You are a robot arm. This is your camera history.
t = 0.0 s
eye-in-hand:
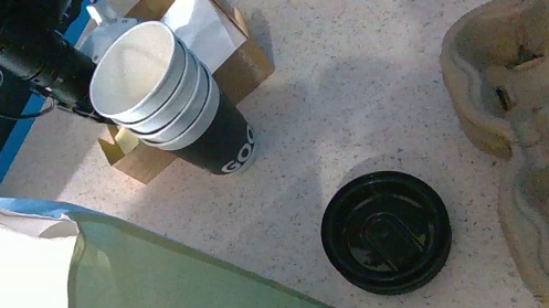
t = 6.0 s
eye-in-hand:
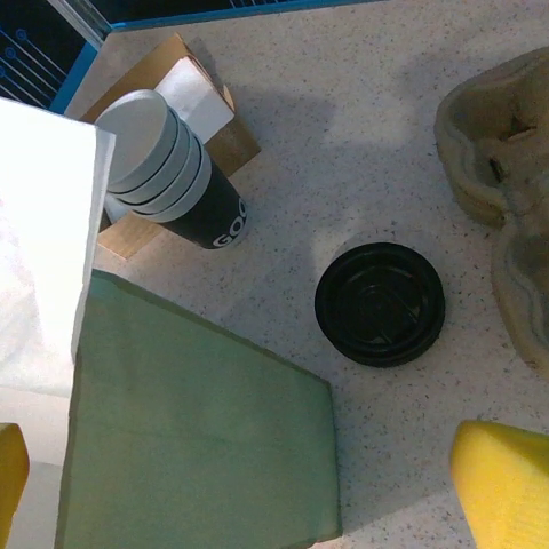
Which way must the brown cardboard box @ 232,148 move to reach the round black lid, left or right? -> right
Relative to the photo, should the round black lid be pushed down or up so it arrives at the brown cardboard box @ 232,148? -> up
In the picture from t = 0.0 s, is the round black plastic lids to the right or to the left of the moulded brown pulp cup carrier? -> left
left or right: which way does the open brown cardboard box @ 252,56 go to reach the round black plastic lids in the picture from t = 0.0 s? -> right
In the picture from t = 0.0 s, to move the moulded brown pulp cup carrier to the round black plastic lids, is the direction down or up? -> down
